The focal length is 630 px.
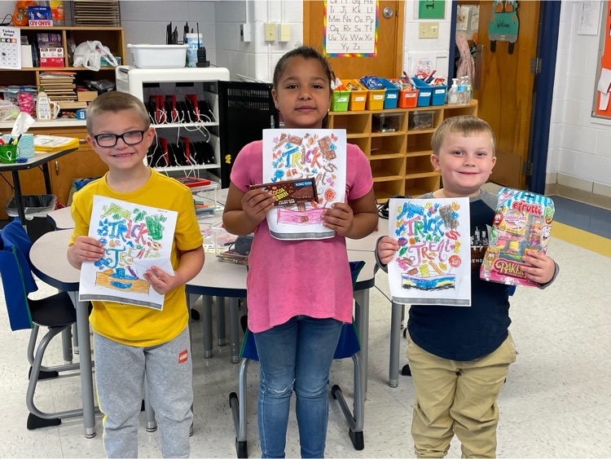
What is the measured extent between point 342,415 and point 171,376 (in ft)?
2.81

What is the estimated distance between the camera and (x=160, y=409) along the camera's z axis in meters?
1.75

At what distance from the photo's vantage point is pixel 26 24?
4645 mm

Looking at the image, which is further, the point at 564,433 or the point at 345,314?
the point at 564,433

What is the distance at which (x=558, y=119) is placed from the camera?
18.4ft

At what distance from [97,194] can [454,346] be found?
995 mm

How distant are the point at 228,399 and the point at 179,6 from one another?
368 centimetres

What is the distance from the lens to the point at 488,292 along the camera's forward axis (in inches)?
63.2

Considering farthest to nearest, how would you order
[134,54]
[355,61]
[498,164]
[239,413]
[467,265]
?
1. [498,164]
2. [355,61]
3. [134,54]
4. [239,413]
5. [467,265]

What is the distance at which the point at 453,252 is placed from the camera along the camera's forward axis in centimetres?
156

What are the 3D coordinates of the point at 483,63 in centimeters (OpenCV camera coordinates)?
(177, -165, 623)

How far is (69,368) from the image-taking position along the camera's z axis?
259cm

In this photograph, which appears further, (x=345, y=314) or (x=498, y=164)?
(x=498, y=164)

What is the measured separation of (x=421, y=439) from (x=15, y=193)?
2.92m

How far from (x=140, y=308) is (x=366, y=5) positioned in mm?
3818

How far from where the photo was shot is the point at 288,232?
1.55 m

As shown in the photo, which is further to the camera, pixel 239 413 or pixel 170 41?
pixel 170 41

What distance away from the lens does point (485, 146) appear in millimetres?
1576

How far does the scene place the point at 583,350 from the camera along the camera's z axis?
2.86 metres

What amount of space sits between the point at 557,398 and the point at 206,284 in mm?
1478

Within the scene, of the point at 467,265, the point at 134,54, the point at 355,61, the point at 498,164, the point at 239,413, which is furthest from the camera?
the point at 498,164

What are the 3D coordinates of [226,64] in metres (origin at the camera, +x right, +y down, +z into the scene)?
(-0.66, -1.36, 5.20)

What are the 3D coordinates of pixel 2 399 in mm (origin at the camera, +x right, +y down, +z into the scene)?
(-1181, 660, 2443)
